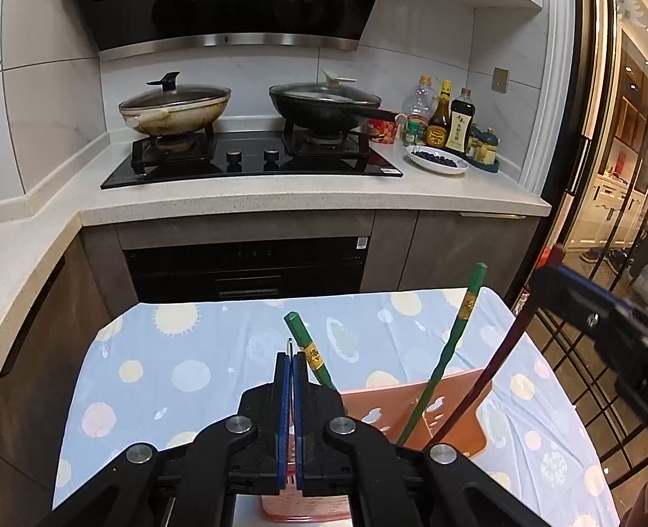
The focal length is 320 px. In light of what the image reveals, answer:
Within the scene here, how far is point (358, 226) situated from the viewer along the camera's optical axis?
749mm

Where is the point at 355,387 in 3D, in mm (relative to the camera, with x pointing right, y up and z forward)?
(39, -146, 364)

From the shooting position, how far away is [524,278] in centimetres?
105.7

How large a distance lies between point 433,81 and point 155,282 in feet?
3.960

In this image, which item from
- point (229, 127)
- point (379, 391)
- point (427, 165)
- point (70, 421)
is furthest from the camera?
point (229, 127)

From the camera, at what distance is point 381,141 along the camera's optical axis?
107.2 cm

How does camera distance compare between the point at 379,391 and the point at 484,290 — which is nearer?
the point at 379,391

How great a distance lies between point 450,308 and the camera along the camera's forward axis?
0.496m

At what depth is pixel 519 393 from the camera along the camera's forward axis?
0.369 meters

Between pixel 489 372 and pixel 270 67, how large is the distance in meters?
1.127

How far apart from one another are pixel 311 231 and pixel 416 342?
380mm

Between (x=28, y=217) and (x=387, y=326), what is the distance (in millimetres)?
774

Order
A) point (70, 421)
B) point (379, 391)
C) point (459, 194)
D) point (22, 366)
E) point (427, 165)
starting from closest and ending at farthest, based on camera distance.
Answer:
point (379, 391) < point (70, 421) < point (22, 366) < point (459, 194) < point (427, 165)

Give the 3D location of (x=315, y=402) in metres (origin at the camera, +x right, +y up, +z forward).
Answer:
(-0.002, -0.041, 0.089)

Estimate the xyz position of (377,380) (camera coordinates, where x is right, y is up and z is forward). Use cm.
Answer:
(6.7, -14.2, 37.5)

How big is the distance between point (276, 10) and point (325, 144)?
18.94 inches

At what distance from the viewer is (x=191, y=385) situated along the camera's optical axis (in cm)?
33.2

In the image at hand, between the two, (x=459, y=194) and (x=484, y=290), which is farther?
(x=459, y=194)

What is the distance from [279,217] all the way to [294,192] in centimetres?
6.8

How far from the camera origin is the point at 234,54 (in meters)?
0.906

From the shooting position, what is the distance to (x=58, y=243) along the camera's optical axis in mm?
452

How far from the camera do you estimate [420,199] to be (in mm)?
729

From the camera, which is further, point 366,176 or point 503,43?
point 503,43
